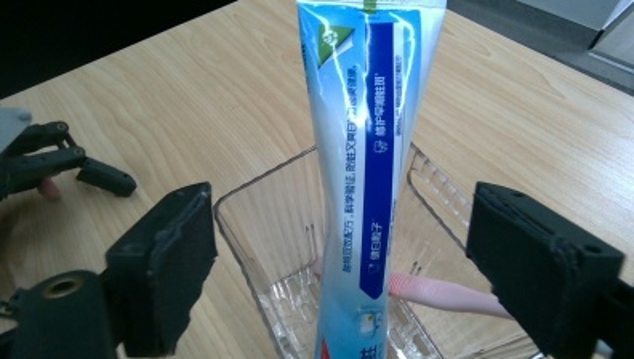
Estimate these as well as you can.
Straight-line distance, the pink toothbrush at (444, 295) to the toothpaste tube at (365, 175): 6.2 cm.
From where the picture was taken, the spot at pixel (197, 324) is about 22.4 cm away.
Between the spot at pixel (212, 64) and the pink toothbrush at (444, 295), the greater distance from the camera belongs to the spot at pixel (212, 64).
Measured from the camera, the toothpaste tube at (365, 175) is 13.3 cm away.
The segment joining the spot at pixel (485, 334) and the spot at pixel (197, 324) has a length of 17.0 cm.
